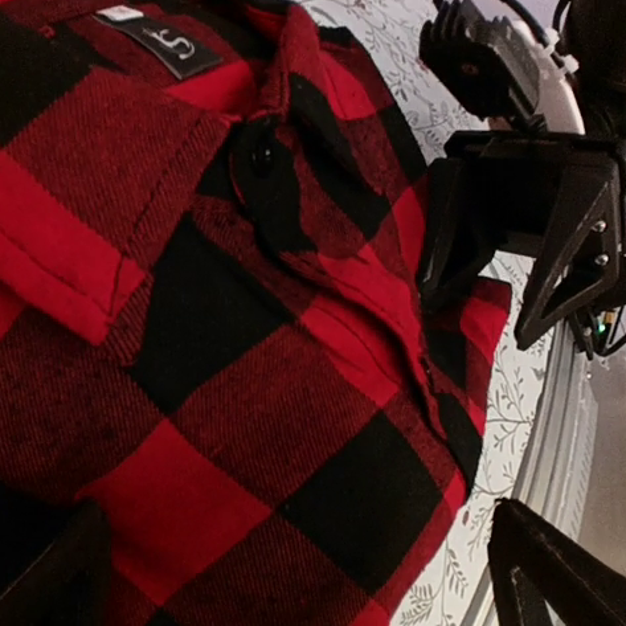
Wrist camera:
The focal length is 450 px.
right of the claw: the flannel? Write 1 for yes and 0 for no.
0
